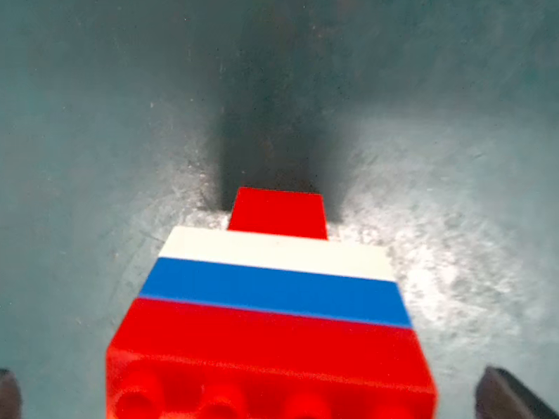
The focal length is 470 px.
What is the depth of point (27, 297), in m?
0.202
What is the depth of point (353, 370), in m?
0.090
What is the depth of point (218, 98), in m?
0.175
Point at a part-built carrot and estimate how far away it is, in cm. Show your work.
Location: (272, 358)
Endpoints: (114, 335), (434, 381)
Apparent span = √((434 − 114)² + (381 − 335)²) = 323 px
Real span ≈ 6.2 cm
Distance from the camera = focal length × real span ÷ apparent span = 470 × 6.2 ÷ 323 = 9.0 cm
